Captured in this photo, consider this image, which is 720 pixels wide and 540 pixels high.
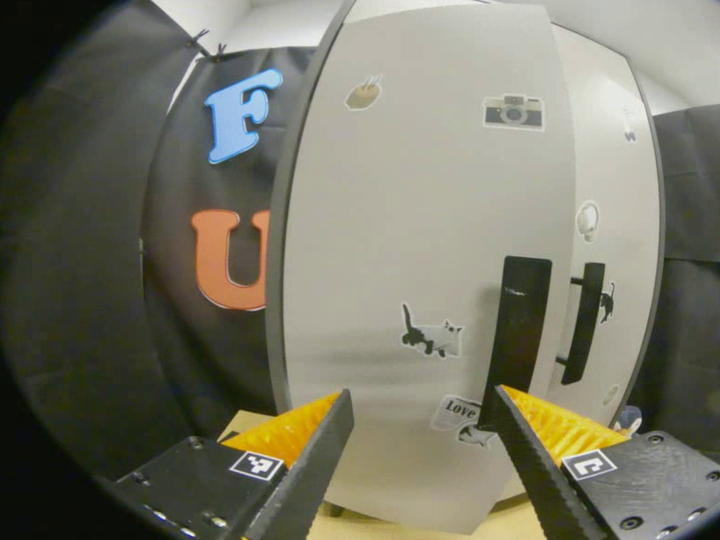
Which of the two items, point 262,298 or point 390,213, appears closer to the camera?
point 390,213

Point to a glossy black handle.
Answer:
(518, 333)

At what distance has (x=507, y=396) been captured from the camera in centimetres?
11.7

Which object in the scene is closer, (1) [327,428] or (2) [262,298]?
(1) [327,428]

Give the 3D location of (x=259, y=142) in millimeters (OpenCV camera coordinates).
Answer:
(-312, -406, 750)

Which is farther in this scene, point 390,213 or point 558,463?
point 390,213

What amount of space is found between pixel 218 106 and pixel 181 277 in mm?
589

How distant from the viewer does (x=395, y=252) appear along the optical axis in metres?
0.23

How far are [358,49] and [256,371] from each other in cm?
92.9

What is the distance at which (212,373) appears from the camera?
0.83m

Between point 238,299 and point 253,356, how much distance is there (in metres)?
0.20

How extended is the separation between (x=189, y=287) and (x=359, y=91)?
789 mm

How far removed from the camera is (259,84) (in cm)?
70.9

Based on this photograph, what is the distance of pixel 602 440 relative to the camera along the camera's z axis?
0.198ft

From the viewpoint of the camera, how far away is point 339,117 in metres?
0.25

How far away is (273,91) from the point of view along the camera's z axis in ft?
2.37

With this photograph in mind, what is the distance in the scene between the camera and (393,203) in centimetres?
23.1

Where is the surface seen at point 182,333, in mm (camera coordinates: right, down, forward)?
(-578, 222, 800)
